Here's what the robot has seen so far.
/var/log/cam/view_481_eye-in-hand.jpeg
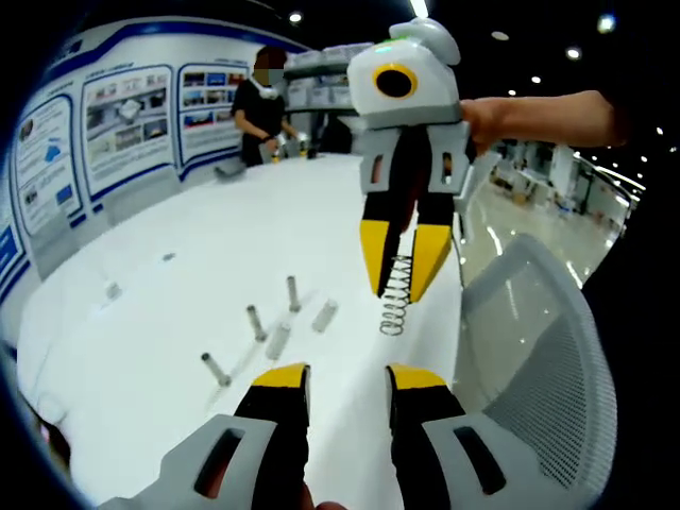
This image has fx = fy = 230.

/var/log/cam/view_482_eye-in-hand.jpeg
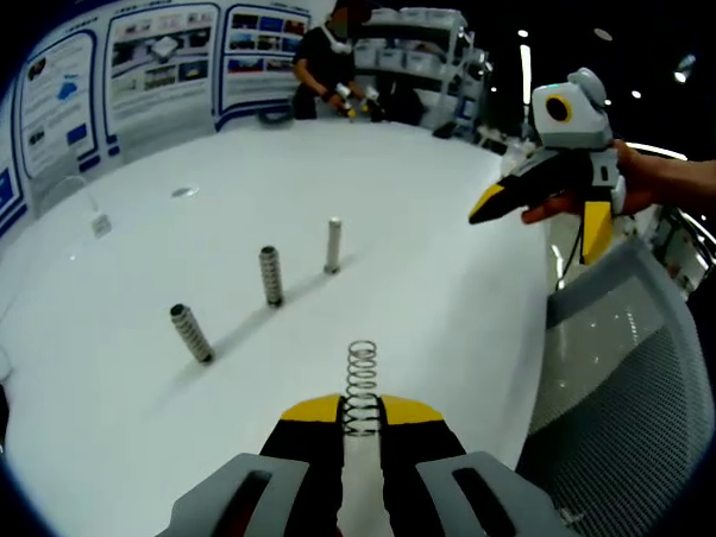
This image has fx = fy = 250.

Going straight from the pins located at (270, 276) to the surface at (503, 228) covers 41.0 centimeters.
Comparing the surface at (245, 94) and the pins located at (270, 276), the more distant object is the surface at (245, 94).
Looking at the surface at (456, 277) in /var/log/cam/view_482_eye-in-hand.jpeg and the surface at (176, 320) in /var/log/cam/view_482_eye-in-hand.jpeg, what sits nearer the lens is the surface at (176, 320) in /var/log/cam/view_482_eye-in-hand.jpeg.
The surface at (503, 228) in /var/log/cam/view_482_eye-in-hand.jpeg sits 40.9 centimeters from the camera.
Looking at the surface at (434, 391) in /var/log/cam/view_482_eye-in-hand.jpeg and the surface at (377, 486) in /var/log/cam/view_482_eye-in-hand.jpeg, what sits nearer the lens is the surface at (377, 486) in /var/log/cam/view_482_eye-in-hand.jpeg.
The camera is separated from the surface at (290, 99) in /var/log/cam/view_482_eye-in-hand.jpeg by 210.0 centimeters.
